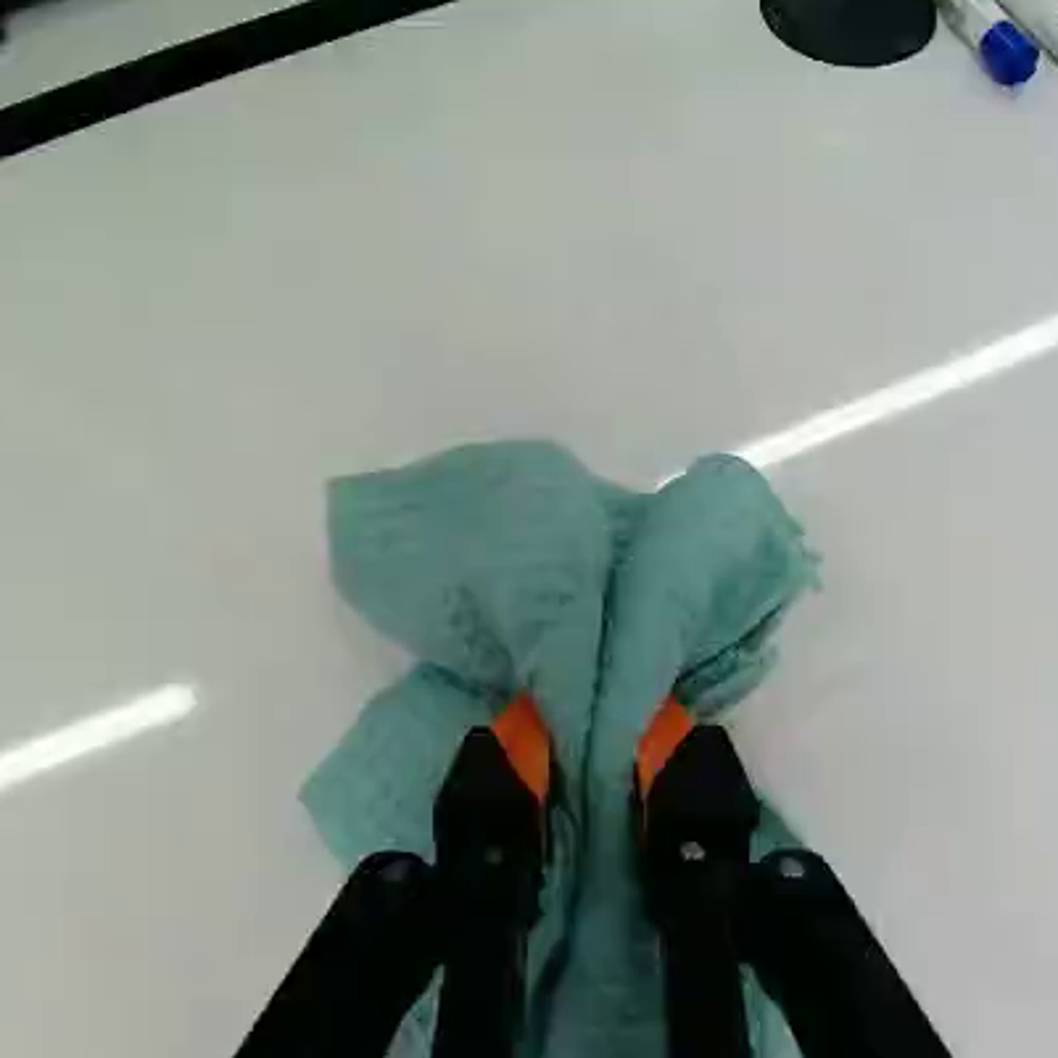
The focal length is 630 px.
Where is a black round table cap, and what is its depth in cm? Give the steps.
Location: (853, 11)
Endpoints: (761, 10), (932, 10)
Apparent size = 932 − 761 = 171 px
Actual size ≈ 8.9 cm
Distance from the camera = focal length × actual size ÷ apparent size = 630 × 8.9 ÷ 171 = 32.8 cm
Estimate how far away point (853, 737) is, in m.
0.21
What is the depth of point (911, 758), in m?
0.21
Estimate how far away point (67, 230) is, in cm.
27.6
